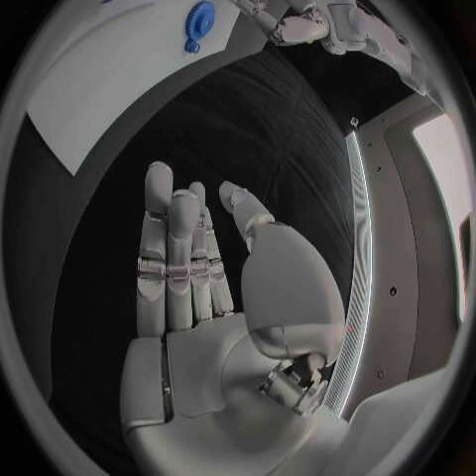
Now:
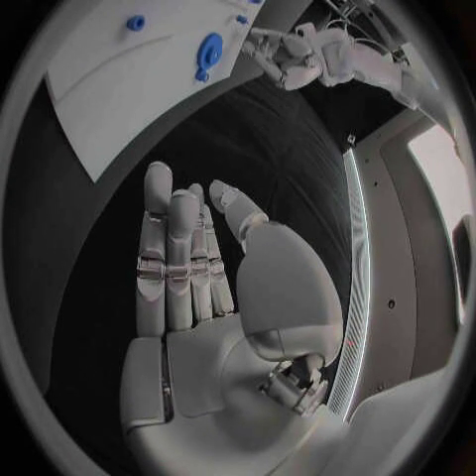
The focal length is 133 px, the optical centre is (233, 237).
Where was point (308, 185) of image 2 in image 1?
[311, 168]
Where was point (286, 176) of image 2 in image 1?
[287, 157]
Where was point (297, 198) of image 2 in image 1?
[300, 181]
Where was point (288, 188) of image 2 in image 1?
[289, 171]
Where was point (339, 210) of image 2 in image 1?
[342, 194]
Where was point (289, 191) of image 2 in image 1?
[290, 174]
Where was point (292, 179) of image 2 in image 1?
[293, 161]
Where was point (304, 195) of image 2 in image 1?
[307, 178]
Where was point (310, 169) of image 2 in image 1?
[312, 151]
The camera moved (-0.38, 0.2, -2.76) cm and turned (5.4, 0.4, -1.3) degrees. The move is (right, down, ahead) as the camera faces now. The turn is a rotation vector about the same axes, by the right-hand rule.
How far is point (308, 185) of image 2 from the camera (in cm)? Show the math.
In image 1: (311, 168)
Lens distortion: too large to triangulate
Depth by eye ≈ 106.5 cm
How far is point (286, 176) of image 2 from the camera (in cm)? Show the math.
In image 1: (287, 157)
Lens distortion: too large to triangulate
Depth by eye ≈ 92.2 cm
